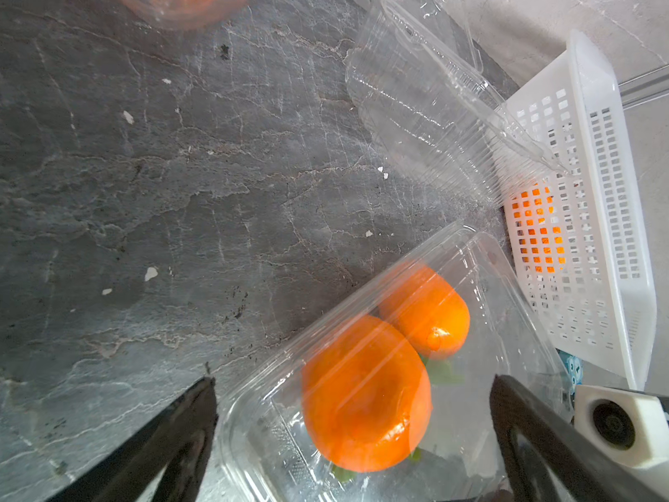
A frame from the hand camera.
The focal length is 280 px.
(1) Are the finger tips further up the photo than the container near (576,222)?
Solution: no
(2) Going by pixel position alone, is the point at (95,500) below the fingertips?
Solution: yes
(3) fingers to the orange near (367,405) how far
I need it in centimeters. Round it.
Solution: 4 cm
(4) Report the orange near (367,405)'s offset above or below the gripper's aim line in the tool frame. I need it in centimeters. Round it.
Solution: down 3 cm
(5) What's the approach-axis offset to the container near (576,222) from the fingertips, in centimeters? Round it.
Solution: 20 cm
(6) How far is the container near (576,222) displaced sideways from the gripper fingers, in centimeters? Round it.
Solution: right 22 cm
